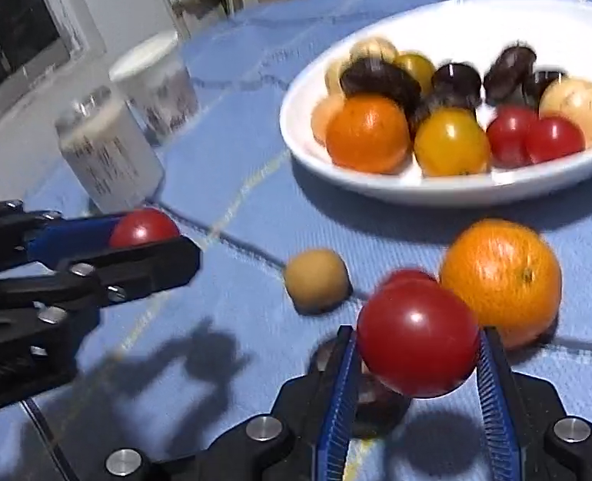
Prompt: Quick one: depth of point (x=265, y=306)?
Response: approximately 23.8 cm

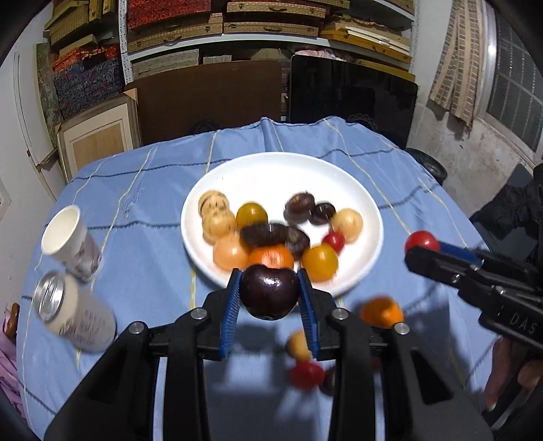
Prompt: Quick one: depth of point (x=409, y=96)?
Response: approximately 102.6 cm

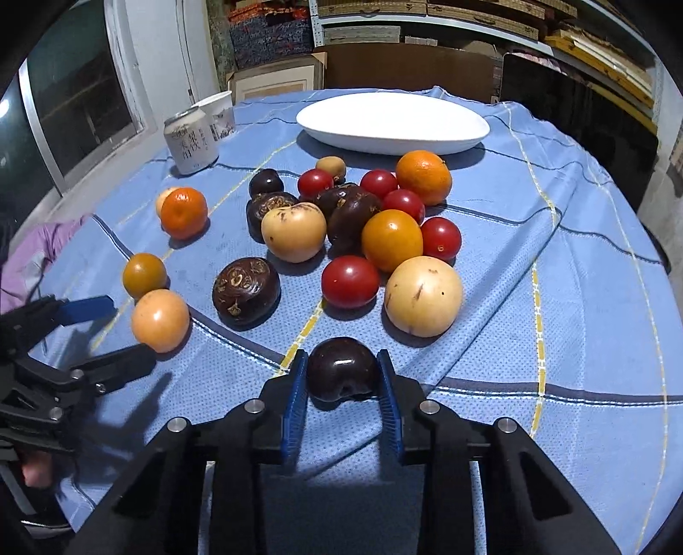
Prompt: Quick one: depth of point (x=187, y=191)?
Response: approximately 18.6 cm

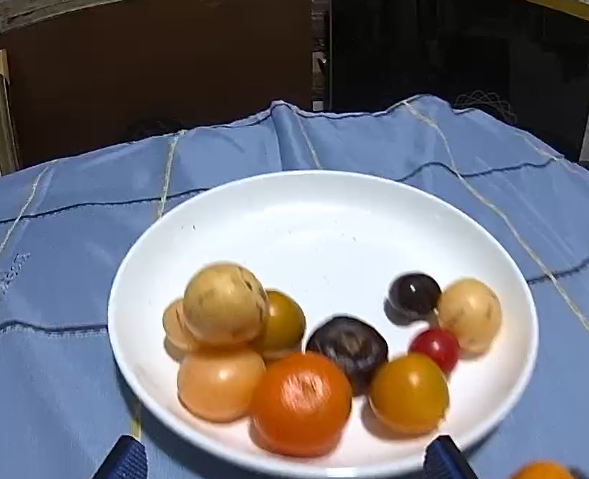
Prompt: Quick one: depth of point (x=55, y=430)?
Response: approximately 20.2 cm

